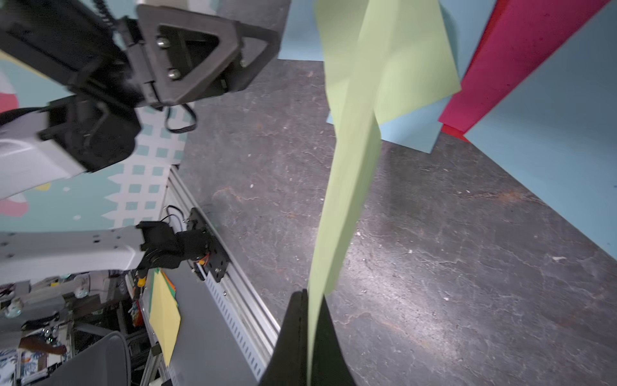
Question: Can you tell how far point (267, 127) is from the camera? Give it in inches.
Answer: 16.2

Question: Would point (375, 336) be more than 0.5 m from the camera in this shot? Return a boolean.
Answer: False

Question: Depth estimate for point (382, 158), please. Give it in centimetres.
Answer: 27.2

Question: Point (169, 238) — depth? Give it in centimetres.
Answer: 44.0

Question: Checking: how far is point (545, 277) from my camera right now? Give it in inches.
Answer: 7.2

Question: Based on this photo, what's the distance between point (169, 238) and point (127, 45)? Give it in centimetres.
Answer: 35.5

